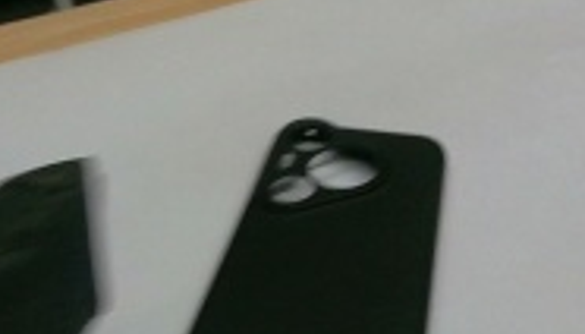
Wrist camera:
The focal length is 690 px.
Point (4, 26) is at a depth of 468 millimeters.
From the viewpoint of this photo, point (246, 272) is 245 millimeters away.
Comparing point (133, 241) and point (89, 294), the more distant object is point (133, 241).
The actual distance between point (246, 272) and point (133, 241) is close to 56 millimeters.
